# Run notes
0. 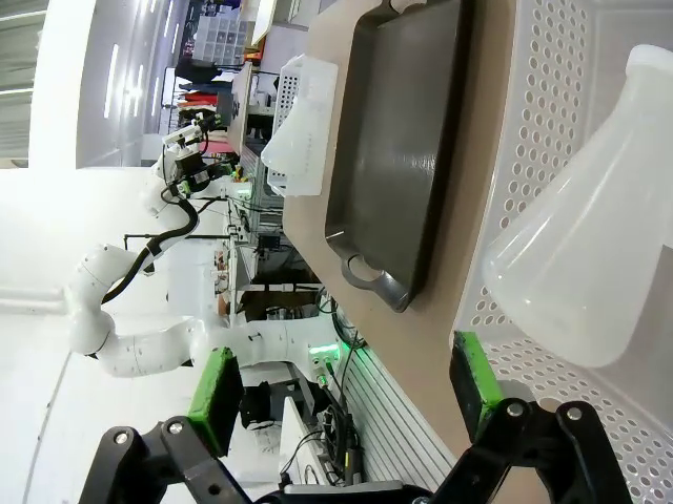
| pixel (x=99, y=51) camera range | 3.7m. |
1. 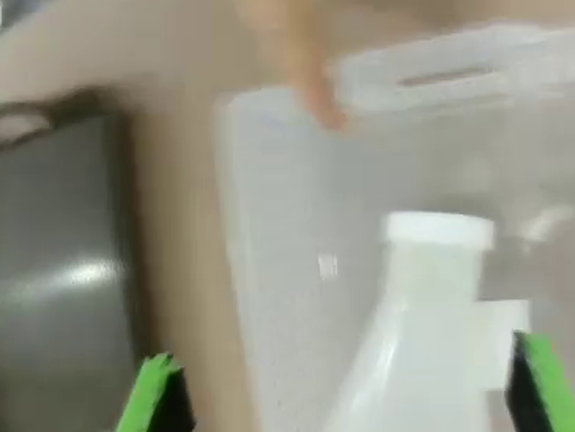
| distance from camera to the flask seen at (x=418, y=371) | 0.3m. |
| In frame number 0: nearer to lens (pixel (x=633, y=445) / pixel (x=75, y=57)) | Pixel (x=633, y=445). |
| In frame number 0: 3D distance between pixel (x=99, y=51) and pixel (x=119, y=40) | 0.6m. |
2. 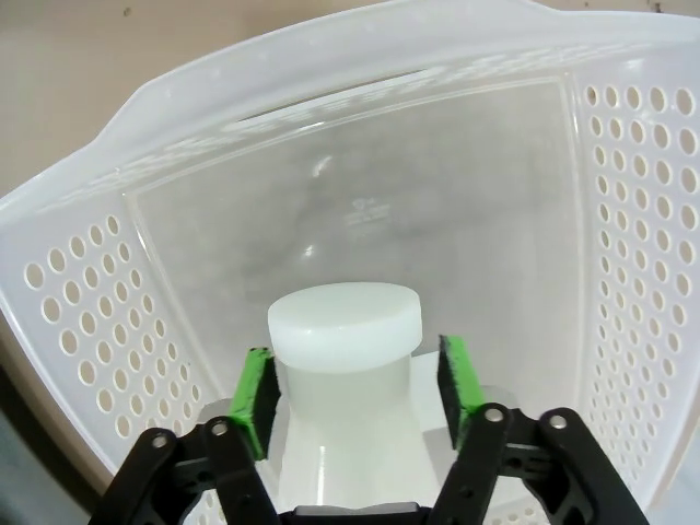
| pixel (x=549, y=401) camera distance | 0.2m. |
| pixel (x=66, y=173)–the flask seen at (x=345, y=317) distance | 0.1m. |
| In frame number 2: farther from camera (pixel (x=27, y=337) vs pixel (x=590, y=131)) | Pixel (x=590, y=131). |
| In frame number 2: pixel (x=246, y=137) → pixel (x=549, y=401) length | 0.2m. |
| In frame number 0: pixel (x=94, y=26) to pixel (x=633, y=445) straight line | 5.5m. |
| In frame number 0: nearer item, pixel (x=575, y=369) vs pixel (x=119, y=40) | Pixel (x=575, y=369). |
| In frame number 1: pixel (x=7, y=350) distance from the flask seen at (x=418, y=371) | 0.4m. |
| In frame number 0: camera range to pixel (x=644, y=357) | 0.2m. |
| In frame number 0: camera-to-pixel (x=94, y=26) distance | 3.4m. |
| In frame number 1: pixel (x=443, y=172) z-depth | 0.3m. |
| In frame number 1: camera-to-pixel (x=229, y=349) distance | 0.4m. |
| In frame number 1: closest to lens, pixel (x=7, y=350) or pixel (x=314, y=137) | Pixel (x=314, y=137). |
